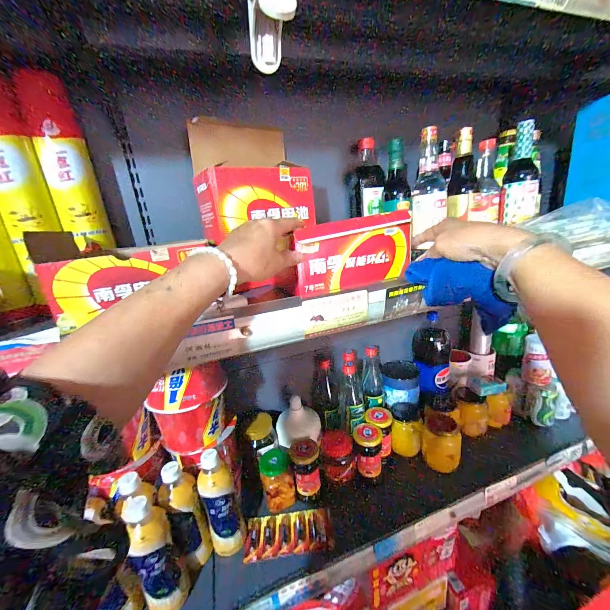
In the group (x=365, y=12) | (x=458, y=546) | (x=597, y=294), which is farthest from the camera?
(x=458, y=546)

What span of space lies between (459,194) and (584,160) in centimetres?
32.1

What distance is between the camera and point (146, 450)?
1.655ft

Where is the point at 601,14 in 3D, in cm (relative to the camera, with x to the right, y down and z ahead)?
(37.3, -36.5, 34.4)

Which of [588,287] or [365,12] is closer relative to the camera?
[588,287]

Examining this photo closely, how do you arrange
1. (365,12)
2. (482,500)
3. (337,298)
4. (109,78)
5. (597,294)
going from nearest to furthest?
(597,294), (337,298), (109,78), (365,12), (482,500)

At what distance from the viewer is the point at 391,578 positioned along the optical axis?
628mm

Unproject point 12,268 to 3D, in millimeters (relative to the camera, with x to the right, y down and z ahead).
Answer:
(-457, -57, 428)

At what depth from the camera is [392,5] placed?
17.87 inches

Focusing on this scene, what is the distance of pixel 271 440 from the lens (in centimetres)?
63.2

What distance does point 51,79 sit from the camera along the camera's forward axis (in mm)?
365

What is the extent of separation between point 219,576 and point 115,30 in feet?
2.808

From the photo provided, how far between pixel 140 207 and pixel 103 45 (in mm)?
221

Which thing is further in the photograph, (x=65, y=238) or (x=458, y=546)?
(x=458, y=546)

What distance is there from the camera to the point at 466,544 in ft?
2.482

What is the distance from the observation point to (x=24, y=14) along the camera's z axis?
32.3cm

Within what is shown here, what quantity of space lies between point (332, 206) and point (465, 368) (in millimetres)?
584

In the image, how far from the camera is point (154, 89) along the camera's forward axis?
0.441 m

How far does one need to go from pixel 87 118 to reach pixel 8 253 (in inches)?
9.39

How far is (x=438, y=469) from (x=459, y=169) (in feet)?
2.088

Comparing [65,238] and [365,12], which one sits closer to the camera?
[65,238]

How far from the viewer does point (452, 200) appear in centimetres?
53.5

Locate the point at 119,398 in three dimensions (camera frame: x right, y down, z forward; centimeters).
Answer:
(-11.4, 5.8, 16.9)
